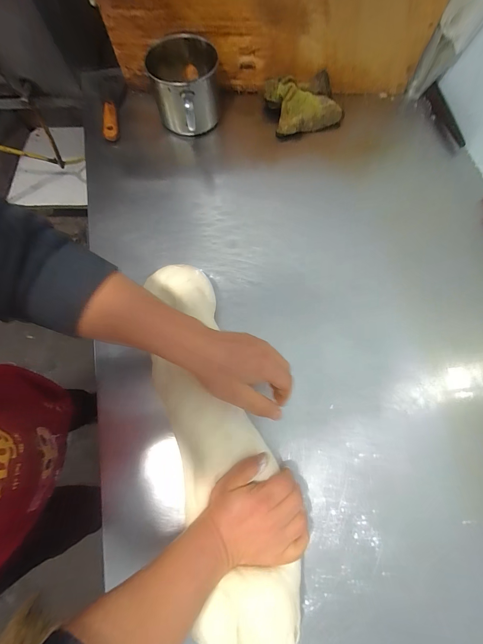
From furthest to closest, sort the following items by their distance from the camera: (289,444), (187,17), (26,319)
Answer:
(187,17) → (289,444) → (26,319)

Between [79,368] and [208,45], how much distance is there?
4.090 feet

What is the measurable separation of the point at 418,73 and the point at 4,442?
99.4cm

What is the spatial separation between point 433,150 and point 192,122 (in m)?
0.514

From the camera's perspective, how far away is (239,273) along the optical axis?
1.639 feet

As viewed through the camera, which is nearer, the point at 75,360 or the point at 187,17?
the point at 187,17

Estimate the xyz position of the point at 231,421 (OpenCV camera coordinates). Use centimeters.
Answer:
(-1.3, 12.8, 36.1)

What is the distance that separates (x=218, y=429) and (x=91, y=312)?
207 mm

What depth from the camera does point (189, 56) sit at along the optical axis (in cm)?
55.0

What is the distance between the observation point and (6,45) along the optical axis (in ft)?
2.407

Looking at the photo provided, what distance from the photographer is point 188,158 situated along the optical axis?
2.154 feet

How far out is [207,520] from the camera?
33.7 centimetres

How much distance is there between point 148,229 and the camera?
0.536 meters

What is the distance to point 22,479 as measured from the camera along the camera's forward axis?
15.54 inches

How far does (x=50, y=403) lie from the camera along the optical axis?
0.657 metres

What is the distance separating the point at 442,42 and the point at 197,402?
0.809 m

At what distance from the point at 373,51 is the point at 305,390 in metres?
0.734

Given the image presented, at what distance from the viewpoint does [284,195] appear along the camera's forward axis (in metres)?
0.550

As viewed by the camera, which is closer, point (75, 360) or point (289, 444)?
point (289, 444)

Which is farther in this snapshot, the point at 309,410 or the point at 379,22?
the point at 379,22

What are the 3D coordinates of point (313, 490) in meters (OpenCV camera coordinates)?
(0.104, 0.241, 0.401)

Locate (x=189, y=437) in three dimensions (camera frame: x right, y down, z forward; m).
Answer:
(-0.066, 0.148, 0.358)

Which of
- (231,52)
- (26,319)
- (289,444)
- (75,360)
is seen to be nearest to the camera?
(26,319)
